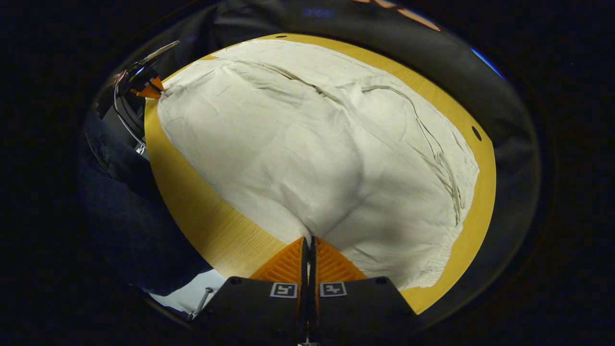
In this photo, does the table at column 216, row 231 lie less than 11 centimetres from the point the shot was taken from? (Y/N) N.
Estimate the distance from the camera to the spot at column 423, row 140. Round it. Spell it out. Twenty centimetres.
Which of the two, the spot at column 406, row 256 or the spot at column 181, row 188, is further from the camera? The spot at column 181, row 188.
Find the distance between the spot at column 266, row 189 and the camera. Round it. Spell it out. Seventeen centimetres.
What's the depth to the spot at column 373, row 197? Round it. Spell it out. Seventeen centimetres.
